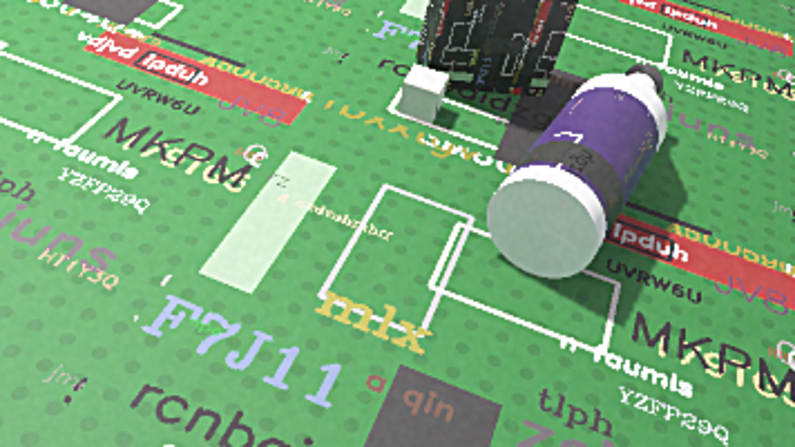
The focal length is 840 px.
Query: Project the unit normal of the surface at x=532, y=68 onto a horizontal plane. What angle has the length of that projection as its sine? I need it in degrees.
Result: 90
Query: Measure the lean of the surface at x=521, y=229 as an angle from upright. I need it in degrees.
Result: 0
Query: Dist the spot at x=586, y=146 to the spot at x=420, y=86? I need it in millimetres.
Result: 142
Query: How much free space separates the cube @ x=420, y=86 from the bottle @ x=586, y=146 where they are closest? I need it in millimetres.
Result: 80
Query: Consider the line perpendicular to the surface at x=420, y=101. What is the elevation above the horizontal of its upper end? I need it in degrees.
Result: 1
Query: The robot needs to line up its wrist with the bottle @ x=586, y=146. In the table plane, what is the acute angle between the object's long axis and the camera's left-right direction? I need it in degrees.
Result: 61
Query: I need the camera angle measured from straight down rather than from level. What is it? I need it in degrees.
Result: 48
